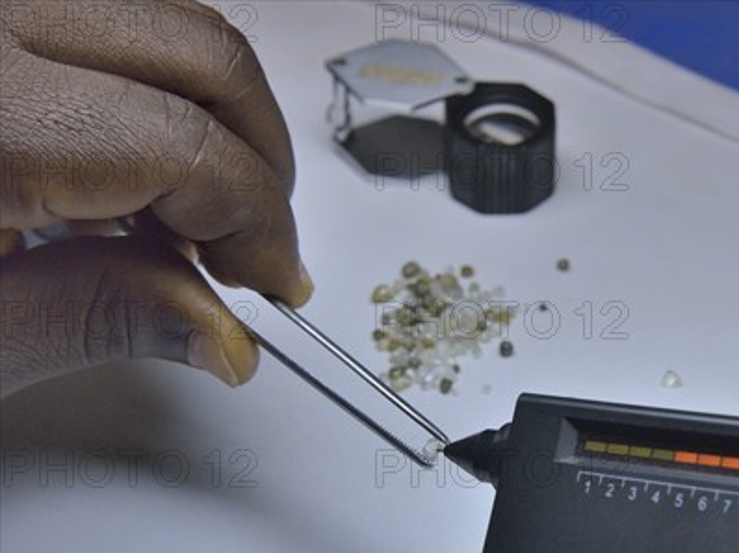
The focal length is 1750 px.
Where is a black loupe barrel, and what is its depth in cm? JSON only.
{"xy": [500, 147], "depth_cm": 36.4}
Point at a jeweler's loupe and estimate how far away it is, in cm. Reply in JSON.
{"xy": [453, 145], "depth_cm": 37.1}
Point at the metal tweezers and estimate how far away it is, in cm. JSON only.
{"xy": [368, 379], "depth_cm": 29.6}
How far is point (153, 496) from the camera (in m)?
0.311
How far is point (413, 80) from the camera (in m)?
0.387
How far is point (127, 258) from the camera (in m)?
0.305
